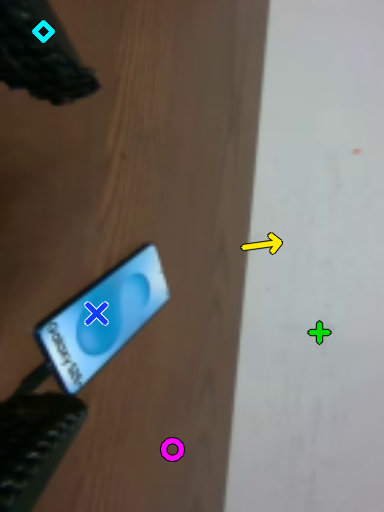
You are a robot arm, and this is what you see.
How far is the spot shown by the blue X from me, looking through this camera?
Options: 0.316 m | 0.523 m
0.316 m
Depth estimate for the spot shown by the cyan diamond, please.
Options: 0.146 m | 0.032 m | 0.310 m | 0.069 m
0.069 m
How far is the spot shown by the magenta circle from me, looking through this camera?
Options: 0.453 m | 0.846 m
0.453 m
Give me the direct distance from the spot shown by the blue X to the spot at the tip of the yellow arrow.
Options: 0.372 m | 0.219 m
0.372 m
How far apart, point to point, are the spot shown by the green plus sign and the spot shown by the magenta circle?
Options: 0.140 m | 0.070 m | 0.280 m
0.280 m
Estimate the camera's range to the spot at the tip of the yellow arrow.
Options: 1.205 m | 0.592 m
0.592 m
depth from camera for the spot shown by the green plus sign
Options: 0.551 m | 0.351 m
0.551 m
